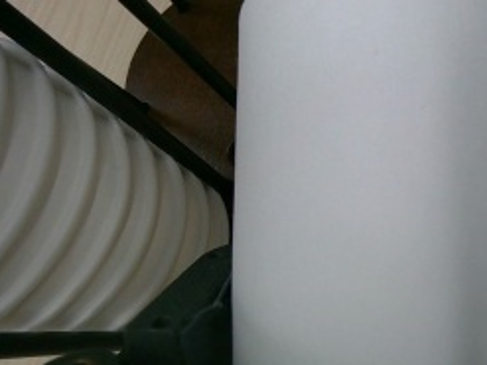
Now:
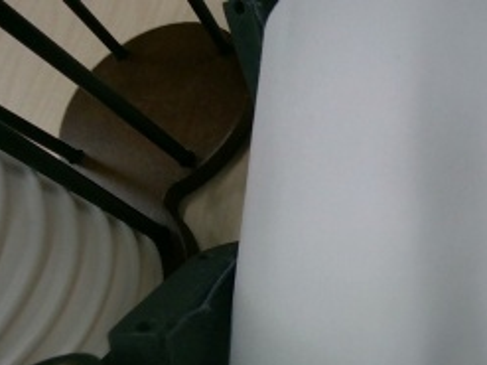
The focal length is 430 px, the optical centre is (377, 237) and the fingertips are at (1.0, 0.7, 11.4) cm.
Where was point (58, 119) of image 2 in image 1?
[124, 70]
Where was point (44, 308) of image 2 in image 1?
[129, 252]
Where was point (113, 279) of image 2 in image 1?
[186, 229]
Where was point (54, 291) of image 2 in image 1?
[137, 236]
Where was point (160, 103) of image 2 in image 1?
[222, 57]
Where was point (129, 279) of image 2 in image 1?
[200, 230]
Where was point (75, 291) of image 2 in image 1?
[155, 237]
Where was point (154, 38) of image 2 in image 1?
out of view
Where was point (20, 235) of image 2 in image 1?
[109, 181]
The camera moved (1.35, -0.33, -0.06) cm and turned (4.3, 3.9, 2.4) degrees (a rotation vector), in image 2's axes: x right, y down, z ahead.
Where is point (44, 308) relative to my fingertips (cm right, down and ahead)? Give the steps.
Match in image 1: (129, 252)
Lens distortion: small
Without the rotation = (129, 252) rotated by (-4.3, -3.9, -2.4) degrees = (88, 297)
Parallax in x = 88 - 44 = 44 px
Pixels from centre = 88 - 377 = -289 px
Depth = (focal length * move right - pixels from centre * move ahead) / parallax = (430 * 1.35 - (-289) * (-0.06)) / 44 = (580.5 - 17.34) / 44 = 563.16 / 44 = 12.8 cm
Right of the camera = (x - centre x) * depth / focal length = (44 - 377) * 12.8 / 430 = -9.9 cm
Down from the camera = (y - centre y) * depth / focal length = (308 - 237) * 12.8 / 430 = 2.1 cm
From the fingertips = (right, down, depth) - fingertips = (-9.9, 2.1, 12.8) - (1.0, 0.7, 11.4) = (-10.9, 1.4, 1.4) cm
If I closed now, would that point be between the fingertips? no
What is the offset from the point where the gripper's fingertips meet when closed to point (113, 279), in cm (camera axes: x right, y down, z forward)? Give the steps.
Match in image 1: (186, 229)
Lens distortion: small
Without the rotation = (186, 229) rotated by (-4.3, -3.9, -2.4) degrees = (150, 271)
Parallax in x = 150 - 113 = 37 px
Pixels from centre = 150 - 377 = -227 px
Depth = (focal length * move right - pixels from centre * move ahead) / parallax = (430 * 1.35 - (-227) * (-0.06)) / 37 = (580.5 - 13.62) / 37 = 566.88 / 37 = 15.3 cm
Right of the camera = (x - centre x) * depth / focal length = (113 - 377) * 15.3 / 430 = -9.4 cm
Down from the camera = (y - centre y) * depth / focal length = (279 - 237) * 15.3 / 430 = 1.5 cm
From the fingertips = (right, down, depth) - fingertips = (-9.4, 1.5, 15.3) - (1.0, 0.7, 11.4) = (-10.4, 0.8, 3.9) cm
If I closed now, would that point be between the fingertips? no
